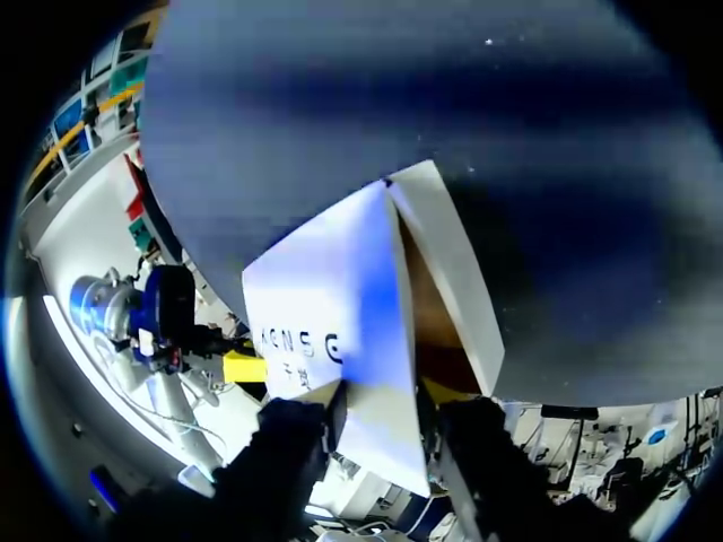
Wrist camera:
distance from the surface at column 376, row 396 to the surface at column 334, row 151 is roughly 13.4 cm
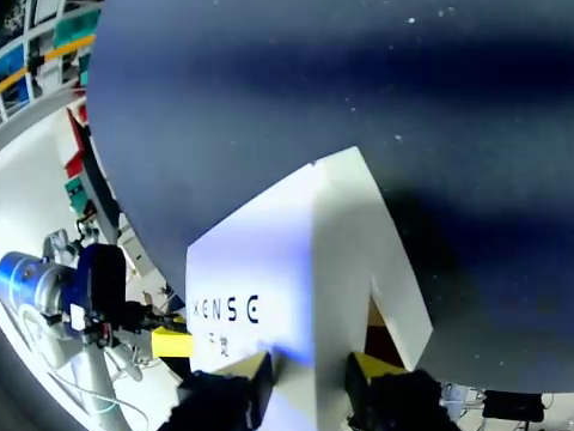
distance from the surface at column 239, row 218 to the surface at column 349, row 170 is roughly 7.0 cm
